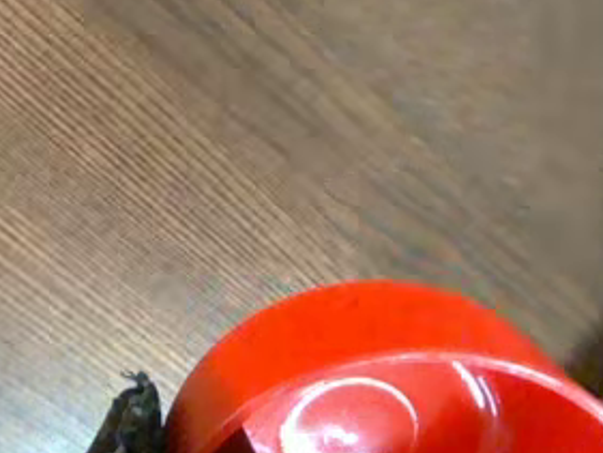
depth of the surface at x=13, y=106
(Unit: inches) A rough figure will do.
6 inches.
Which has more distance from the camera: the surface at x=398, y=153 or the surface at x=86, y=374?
The surface at x=398, y=153.
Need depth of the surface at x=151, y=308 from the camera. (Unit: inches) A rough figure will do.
7 inches.
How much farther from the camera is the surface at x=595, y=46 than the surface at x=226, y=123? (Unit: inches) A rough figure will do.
2 inches.
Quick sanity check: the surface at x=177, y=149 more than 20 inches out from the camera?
Nope.
